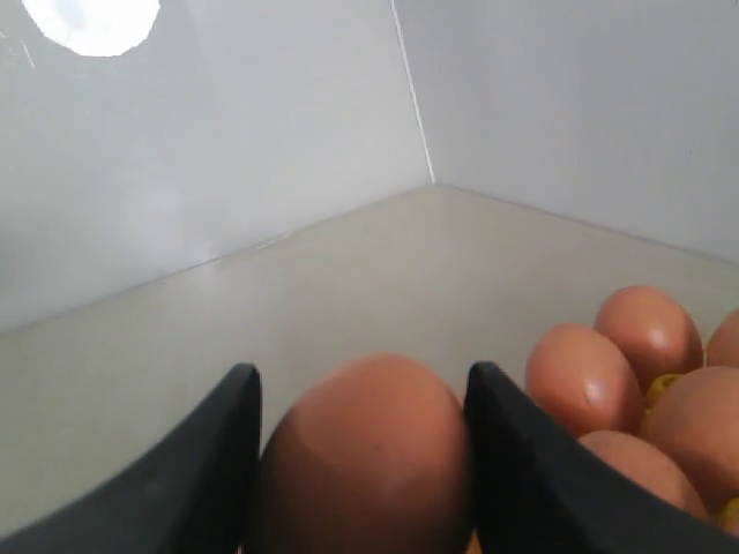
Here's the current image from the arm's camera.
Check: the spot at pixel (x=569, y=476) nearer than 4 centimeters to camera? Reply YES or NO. NO
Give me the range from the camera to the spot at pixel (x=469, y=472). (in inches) 4.0 inches
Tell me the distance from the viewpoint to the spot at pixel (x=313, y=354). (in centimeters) 44.5 centimeters
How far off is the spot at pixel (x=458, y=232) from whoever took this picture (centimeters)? 63.1 centimeters
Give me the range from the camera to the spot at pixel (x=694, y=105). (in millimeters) 387 millimeters
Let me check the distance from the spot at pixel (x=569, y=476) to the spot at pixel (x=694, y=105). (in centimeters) 38.8 centimeters
